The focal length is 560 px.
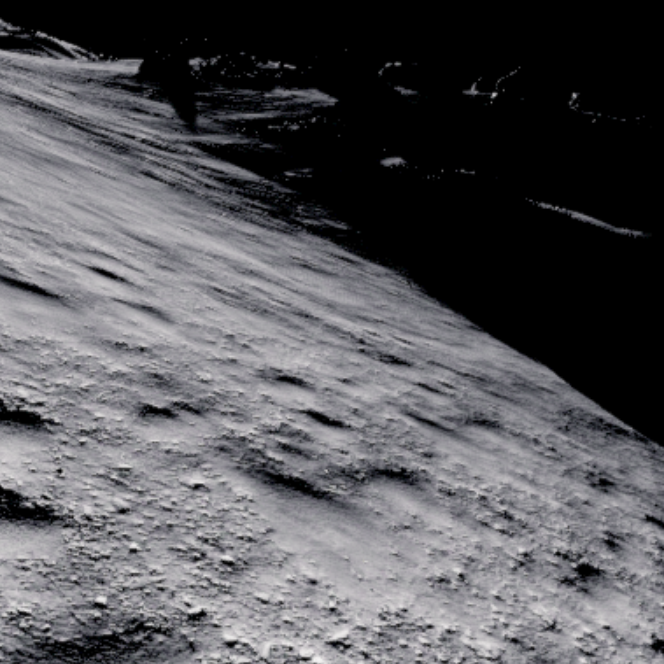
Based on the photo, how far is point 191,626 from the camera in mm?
2819

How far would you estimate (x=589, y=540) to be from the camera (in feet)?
22.7

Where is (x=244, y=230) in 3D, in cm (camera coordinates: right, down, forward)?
(-270, -292, 1725)

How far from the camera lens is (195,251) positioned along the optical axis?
12736 mm

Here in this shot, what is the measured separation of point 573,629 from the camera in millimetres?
4705

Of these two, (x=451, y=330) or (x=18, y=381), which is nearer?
(x=18, y=381)

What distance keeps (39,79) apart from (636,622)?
37.3 meters

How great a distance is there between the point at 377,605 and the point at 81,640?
210 cm

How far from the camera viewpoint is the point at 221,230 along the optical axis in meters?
16.3

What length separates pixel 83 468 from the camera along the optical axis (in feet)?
12.2

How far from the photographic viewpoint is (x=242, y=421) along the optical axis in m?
5.66

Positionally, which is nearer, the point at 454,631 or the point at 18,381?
the point at 454,631

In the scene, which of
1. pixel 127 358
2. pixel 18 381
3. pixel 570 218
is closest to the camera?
pixel 18 381

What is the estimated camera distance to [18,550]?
9.02 feet

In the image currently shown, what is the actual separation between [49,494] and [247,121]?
115 ft

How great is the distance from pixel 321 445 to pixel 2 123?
54.8 ft

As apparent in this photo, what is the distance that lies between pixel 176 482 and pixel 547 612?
134 inches

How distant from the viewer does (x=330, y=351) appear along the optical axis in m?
10.00

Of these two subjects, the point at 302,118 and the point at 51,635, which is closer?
the point at 51,635

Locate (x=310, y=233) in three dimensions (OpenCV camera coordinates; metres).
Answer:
(-0.85, -3.30, 20.61)

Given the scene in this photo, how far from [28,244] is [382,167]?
2271cm

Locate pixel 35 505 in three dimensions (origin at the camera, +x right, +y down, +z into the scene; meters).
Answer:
(-1.82, 1.06, 3.15)

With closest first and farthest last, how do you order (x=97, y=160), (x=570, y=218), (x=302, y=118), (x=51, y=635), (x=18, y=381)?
(x=51, y=635), (x=18, y=381), (x=97, y=160), (x=570, y=218), (x=302, y=118)
